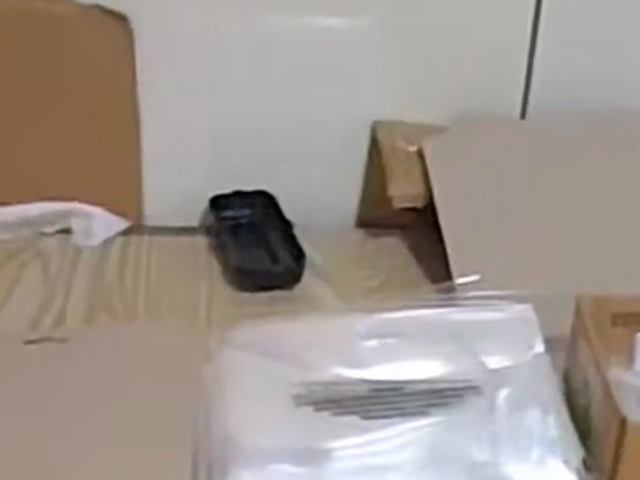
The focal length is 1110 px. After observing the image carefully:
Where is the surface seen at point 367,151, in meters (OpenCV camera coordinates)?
(0.038, -0.069, 0.877)

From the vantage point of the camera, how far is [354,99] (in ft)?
2.832

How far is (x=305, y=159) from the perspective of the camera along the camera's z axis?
87.9cm

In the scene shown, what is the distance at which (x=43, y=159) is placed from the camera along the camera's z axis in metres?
0.859

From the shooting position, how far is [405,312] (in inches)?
29.82

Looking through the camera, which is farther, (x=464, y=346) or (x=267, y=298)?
(x=267, y=298)

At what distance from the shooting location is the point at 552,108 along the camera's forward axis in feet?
2.889

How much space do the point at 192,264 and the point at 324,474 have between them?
0.251 m

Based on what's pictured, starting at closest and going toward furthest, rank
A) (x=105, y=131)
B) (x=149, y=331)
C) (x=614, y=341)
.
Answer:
(x=614, y=341) → (x=149, y=331) → (x=105, y=131)

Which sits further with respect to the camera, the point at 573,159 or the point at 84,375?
the point at 573,159

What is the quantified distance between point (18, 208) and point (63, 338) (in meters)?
0.141

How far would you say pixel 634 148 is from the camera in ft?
2.896

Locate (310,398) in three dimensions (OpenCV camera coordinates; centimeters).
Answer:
(-0.6, 9.8, 68.3)

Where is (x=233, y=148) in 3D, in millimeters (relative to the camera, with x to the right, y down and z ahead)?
(-65, -69, 865)

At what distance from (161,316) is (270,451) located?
0.548ft

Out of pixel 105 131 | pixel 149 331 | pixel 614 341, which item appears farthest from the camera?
pixel 105 131

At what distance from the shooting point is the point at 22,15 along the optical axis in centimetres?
80.7

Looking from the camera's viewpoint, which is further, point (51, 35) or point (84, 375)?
point (51, 35)

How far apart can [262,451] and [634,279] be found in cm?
39.8

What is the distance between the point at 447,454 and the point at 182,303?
24.5cm

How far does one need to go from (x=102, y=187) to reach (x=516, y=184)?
32.3 centimetres

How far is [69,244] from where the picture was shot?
2.771 feet

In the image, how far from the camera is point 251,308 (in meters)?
0.772
